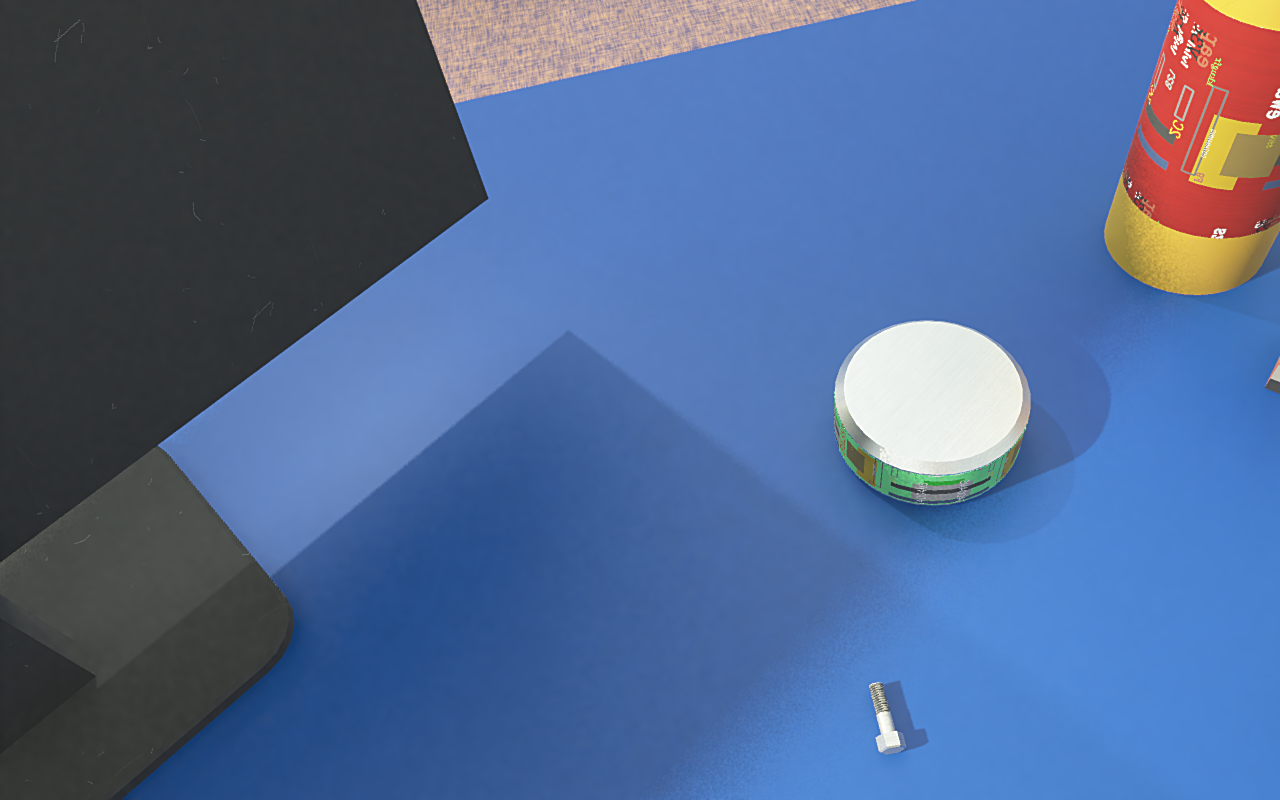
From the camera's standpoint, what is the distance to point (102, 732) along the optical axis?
0.44 meters

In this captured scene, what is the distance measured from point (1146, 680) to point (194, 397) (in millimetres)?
415

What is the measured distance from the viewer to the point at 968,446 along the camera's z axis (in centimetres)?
42.7

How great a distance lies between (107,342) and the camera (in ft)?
1.30

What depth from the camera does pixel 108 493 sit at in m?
0.51

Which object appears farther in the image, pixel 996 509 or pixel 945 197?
pixel 945 197

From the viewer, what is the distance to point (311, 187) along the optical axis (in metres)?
0.43

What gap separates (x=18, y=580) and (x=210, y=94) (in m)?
0.27

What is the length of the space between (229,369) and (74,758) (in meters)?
0.18

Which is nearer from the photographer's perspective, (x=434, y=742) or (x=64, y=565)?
(x=434, y=742)

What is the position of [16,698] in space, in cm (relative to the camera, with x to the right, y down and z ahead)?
(-26.7, 12.8, 42.7)

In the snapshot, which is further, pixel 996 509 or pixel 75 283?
pixel 996 509

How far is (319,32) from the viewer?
0.39m

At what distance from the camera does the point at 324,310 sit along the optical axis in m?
0.47

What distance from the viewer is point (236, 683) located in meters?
0.44

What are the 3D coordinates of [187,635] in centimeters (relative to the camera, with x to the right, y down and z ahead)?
(-20.7, 10.8, 45.8)

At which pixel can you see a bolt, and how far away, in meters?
[885, 722], 0.393 meters

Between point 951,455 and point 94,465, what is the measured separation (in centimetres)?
36.4
